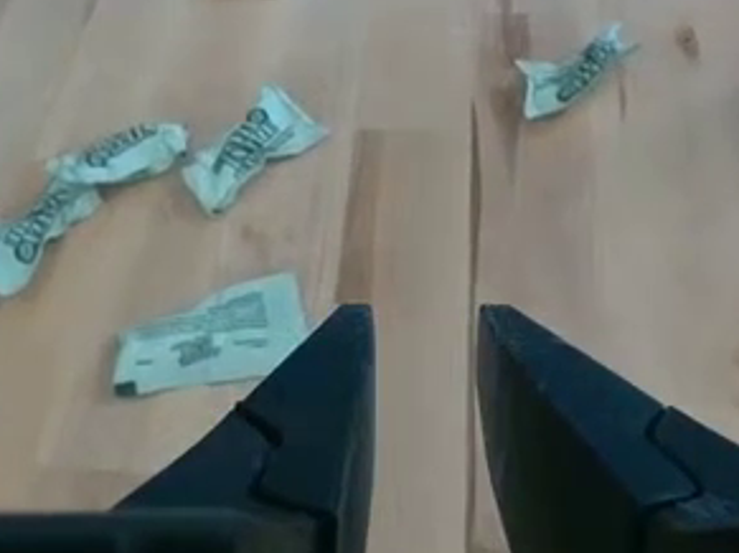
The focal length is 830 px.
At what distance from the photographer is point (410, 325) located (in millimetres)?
264

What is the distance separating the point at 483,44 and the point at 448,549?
198mm

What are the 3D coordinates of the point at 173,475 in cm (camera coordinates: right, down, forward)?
(-1.5, 1.5, 6.5)

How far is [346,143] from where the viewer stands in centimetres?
30.9

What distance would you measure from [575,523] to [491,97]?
25.4cm

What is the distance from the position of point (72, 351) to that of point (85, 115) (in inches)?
4.38

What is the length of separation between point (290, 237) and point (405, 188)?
44 mm

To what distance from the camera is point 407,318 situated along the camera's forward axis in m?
0.266

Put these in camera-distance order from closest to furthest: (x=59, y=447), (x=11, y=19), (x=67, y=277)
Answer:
(x=59, y=447) < (x=67, y=277) < (x=11, y=19)

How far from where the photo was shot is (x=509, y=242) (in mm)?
277

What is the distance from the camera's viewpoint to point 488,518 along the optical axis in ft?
0.753

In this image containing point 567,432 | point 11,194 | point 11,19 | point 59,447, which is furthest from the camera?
point 11,19

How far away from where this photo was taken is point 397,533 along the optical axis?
230 millimetres

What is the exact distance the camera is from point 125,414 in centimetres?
25.9

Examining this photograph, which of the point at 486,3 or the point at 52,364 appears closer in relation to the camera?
the point at 52,364

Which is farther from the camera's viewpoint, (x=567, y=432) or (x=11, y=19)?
(x=11, y=19)

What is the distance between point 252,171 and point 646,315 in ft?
0.471

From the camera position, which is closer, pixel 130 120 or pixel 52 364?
pixel 52 364

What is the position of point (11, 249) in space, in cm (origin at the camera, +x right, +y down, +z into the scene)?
(-12.5, -1.0, 28.6)

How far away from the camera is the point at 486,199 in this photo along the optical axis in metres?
0.288

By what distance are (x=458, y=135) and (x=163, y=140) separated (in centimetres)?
11.0

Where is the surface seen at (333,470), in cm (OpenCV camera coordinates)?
(-0.3, 1.5, 6.7)

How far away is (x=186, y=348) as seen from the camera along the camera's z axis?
0.262 meters
